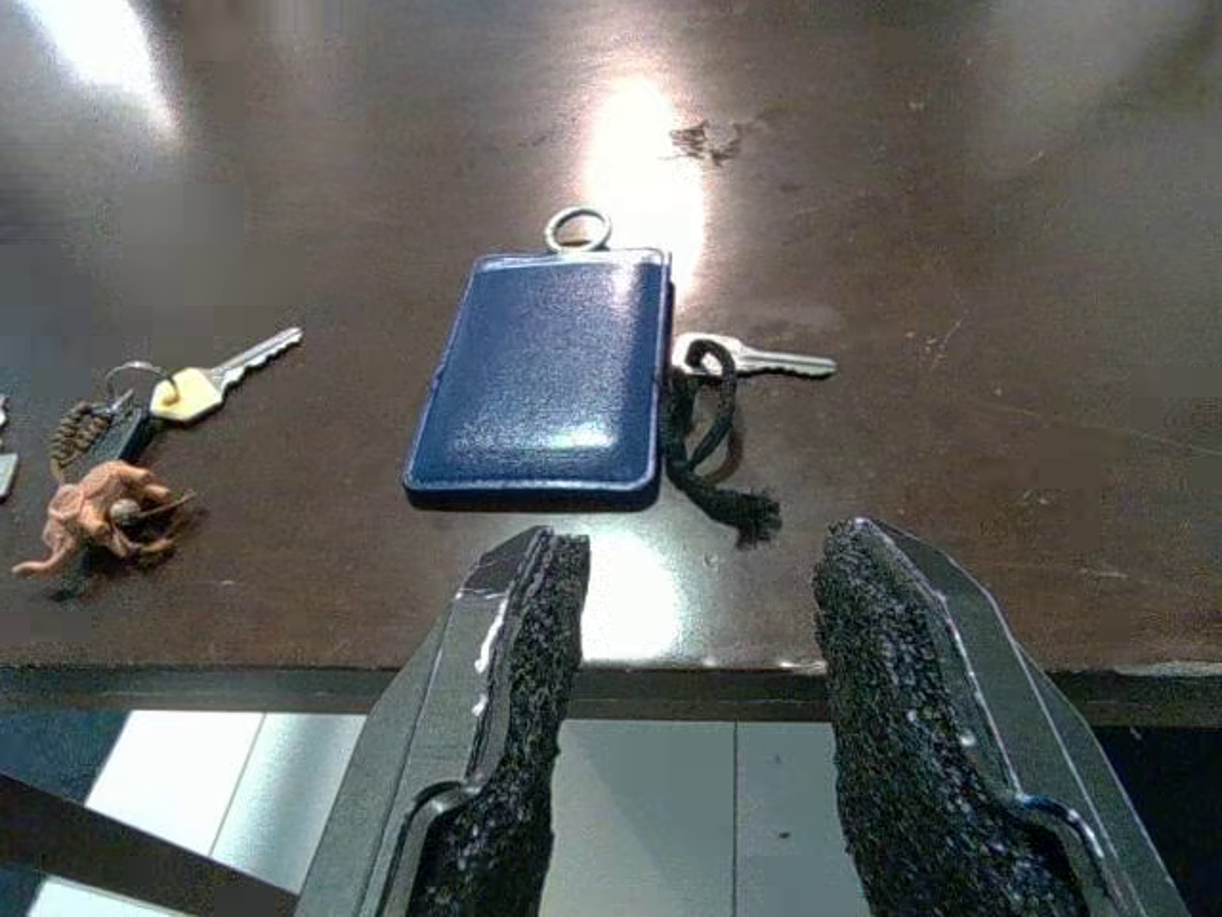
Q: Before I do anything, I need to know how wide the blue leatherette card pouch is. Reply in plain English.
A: The width across the blue leatherette card pouch works out to 6.9 centimetres.
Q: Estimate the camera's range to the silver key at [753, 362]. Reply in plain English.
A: The silver key at [753, 362] has a depth from the camera of 23.6 centimetres.
